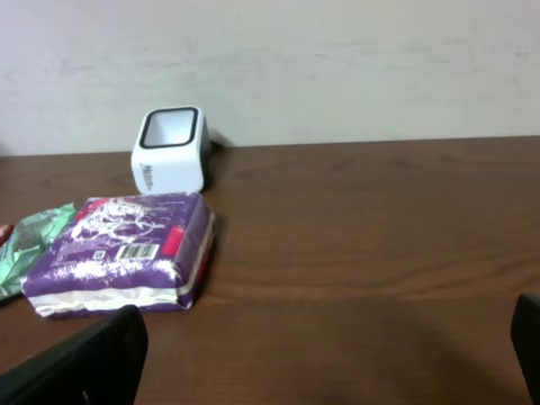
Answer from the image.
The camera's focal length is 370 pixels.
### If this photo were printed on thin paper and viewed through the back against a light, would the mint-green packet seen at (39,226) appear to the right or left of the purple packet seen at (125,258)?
right

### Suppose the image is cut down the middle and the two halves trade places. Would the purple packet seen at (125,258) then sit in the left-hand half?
no

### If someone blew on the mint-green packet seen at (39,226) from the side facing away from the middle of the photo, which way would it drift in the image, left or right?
right

